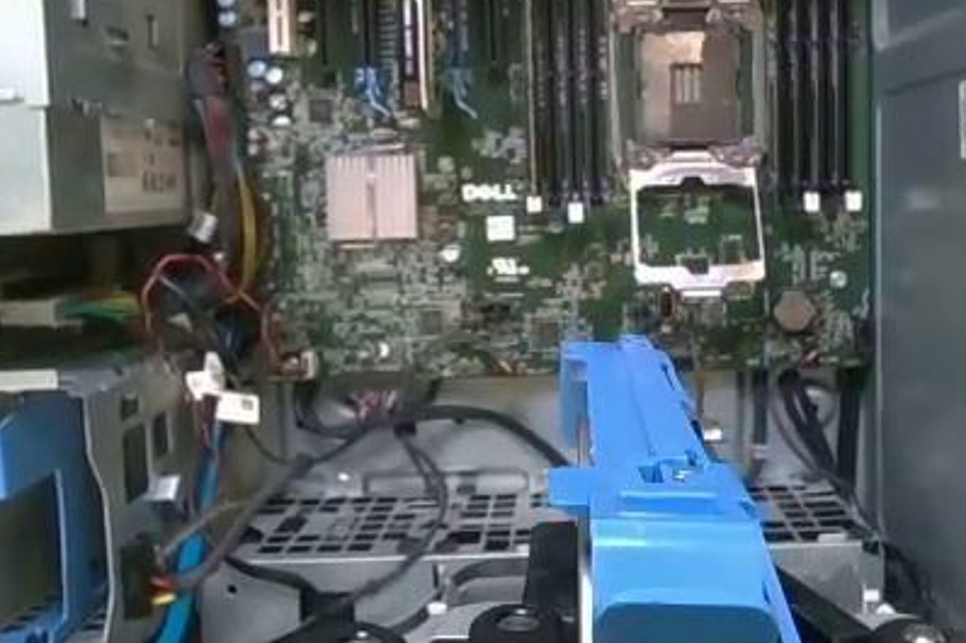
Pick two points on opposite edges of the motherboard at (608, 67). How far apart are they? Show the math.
Real size ≈ 30.5 cm
Edges: (249, 86), (863, 55)
Apparent size = √((863 - 249)² + (86 - 55)²) = 615 px
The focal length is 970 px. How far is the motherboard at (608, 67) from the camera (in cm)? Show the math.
Depth = focal length × real size / apparent size = 970 × 30.5 / 615 = 48.1 cm
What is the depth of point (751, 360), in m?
0.499
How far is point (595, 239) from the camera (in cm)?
48.9
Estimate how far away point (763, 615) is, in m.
0.107
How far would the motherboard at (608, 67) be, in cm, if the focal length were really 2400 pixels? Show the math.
Depth = focal length × real size / apparent size = 2400 × 30.5 / 615 = 119.0 cm
